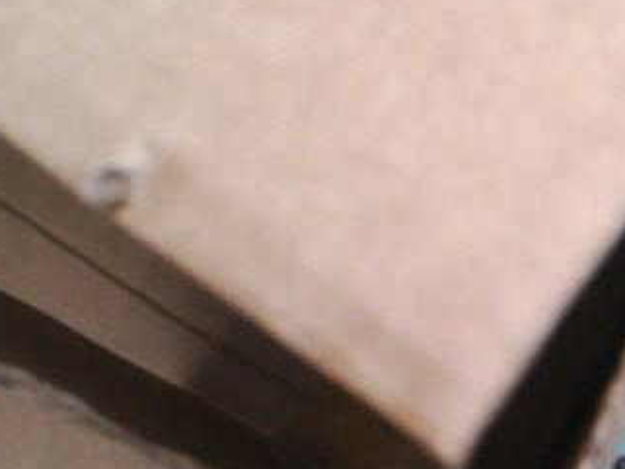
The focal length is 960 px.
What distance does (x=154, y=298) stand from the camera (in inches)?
10.92

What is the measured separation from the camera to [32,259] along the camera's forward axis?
11.25 inches

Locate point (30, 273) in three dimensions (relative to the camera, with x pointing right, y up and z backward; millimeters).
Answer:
(-80, -11, -285)

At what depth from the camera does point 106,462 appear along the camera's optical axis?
26.5 cm

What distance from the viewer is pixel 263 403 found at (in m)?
0.266

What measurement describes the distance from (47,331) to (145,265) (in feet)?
0.103

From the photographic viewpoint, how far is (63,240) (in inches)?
11.22

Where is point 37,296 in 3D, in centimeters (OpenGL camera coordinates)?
(-7.7, -1.8, -28.3)

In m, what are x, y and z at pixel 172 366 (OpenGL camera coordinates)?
(-0.039, -0.037, -0.272)

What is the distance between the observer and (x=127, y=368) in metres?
0.269

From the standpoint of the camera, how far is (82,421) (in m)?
0.244

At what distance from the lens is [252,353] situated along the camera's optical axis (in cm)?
27.0

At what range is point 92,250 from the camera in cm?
28.3
